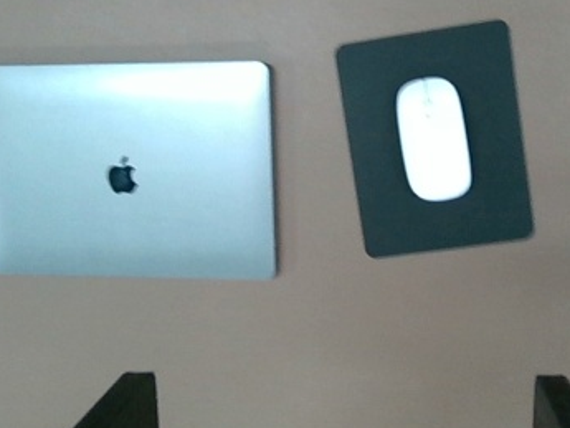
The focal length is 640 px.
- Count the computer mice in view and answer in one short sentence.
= There is one computer mouse.
- Based on this photo, what's the distance between the mouse at (435,141) and the spot at (7,286)? (Unit: centimetres) Digits only.
= 46.8
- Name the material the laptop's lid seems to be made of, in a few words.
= Silver-coloured metal.
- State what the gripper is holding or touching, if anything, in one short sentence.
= The gripper isn't holding or touching anything.
